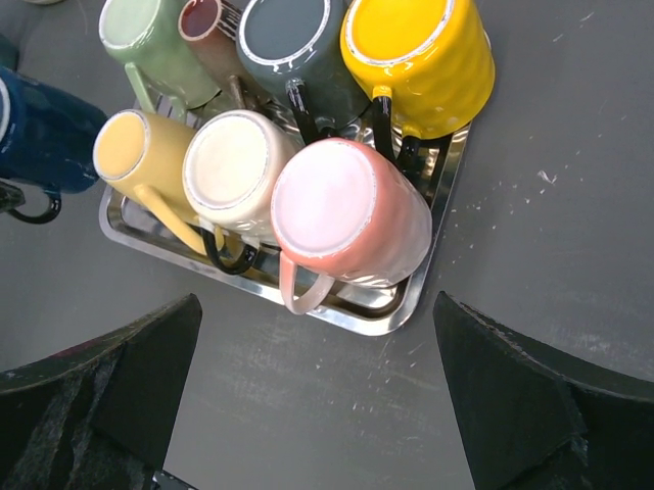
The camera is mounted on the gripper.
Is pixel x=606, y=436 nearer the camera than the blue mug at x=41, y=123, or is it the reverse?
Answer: pixel x=606, y=436
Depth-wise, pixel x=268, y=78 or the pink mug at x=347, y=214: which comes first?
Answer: the pink mug at x=347, y=214
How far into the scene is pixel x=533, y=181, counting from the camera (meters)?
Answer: about 0.284 meters
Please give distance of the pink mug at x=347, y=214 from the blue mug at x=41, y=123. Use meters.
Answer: about 0.255 meters
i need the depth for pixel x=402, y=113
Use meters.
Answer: about 0.274 meters
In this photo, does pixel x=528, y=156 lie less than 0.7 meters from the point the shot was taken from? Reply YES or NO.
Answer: YES
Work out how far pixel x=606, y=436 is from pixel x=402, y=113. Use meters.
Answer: about 0.246 meters
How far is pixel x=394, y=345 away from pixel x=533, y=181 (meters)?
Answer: about 0.156 meters
